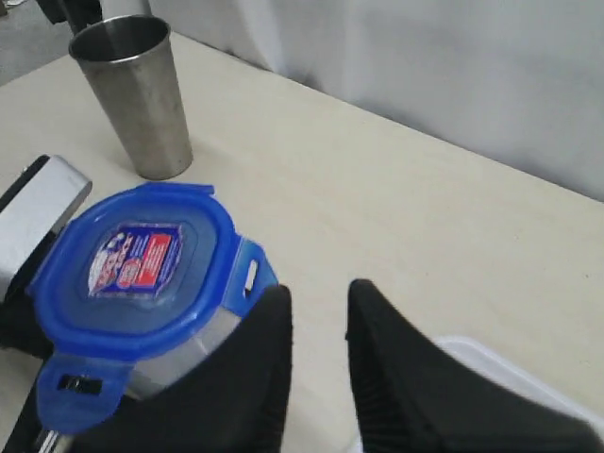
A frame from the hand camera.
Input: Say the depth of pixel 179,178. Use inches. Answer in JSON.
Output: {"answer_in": 20.7}
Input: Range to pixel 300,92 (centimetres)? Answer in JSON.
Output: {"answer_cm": 64.4}
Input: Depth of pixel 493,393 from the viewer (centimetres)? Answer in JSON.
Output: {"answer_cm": 6.6}
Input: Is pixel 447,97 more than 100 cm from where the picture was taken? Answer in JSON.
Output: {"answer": false}
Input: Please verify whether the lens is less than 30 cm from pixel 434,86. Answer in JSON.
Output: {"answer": false}
